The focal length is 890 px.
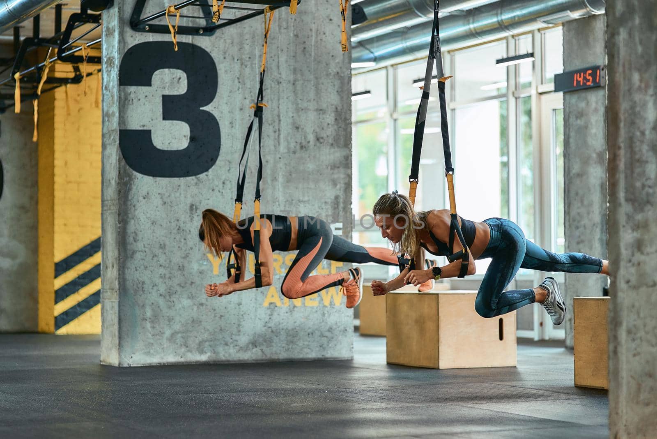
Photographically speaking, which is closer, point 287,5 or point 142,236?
point 287,5

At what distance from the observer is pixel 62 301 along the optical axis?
14414 millimetres

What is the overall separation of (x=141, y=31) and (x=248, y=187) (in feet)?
6.45

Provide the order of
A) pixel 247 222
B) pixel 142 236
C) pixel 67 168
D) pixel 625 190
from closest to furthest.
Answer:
pixel 625 190
pixel 247 222
pixel 142 236
pixel 67 168

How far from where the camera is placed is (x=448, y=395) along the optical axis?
265 inches

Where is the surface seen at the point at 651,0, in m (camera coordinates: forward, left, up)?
(4.26, -1.54, 1.05)

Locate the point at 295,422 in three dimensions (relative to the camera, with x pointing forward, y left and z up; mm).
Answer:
(5316, 197, -1210)

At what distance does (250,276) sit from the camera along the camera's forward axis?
373 inches

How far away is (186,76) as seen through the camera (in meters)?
9.42

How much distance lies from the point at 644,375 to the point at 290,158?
6.02 metres

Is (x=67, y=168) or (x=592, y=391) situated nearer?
(x=592, y=391)

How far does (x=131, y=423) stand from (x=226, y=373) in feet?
10.1

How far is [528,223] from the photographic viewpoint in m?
13.4

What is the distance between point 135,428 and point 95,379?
9.59 ft

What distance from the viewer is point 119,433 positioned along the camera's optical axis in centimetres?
489

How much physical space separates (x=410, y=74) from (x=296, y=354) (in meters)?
7.27

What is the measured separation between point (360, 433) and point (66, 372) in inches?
175

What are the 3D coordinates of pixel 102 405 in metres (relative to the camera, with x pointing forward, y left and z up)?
(6.09, 1.54, -1.27)

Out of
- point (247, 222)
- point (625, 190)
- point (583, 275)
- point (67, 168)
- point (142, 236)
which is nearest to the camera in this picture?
point (625, 190)

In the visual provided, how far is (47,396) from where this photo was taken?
21.6 ft

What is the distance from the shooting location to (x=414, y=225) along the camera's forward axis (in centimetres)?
559

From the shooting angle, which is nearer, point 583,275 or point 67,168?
point 583,275

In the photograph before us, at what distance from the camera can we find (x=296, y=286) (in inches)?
277
